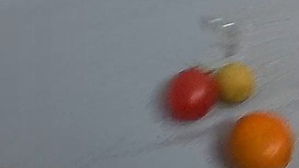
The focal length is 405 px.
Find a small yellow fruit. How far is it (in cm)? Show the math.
Position in the image: (233, 82)
Edge pixels: (230, 62), (240, 102)
Size in pixels = √((240 - 230)² + (102 - 62)²) = 41 px
Physical size ≈ 2.6 cm
Depth = focal length · physical size / size in pixels = 405 · 2.6 / 41 = 25.7 cm
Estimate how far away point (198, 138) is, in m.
0.245
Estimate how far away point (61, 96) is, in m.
0.264
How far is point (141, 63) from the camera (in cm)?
27.4
